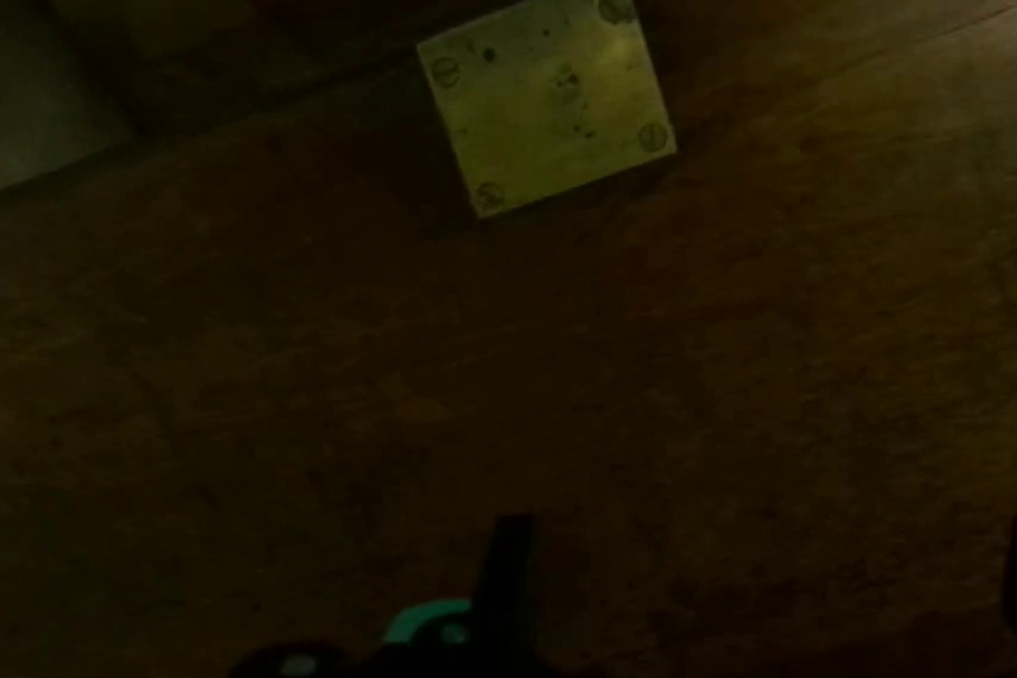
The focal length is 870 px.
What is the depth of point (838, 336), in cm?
34.4
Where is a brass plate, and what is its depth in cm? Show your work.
Location: (543, 81)
Endpoints: (448, 129), (649, 59)
Apparent size = sqrt((649 - 448)^2 + (129 - 59)^2) = 213 px
Physical size ≈ 7.7 cm
Distance = focal length * physical size / apparent size = 870 * 7.7 / 213 = 31.5 cm
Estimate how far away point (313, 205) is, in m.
0.331
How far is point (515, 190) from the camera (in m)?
0.328
